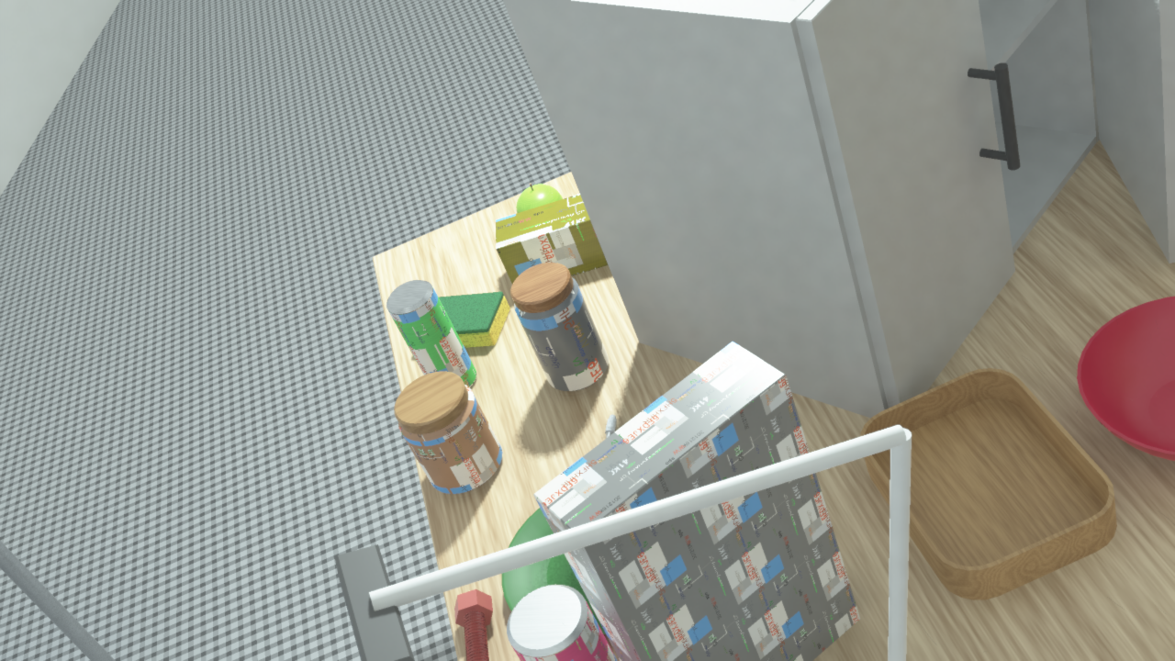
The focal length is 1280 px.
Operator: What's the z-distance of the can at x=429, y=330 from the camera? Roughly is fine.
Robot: 53 in.
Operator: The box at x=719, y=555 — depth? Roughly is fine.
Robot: 35 in.
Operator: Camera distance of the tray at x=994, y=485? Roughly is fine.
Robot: 43 in.
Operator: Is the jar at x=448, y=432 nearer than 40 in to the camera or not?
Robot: No.
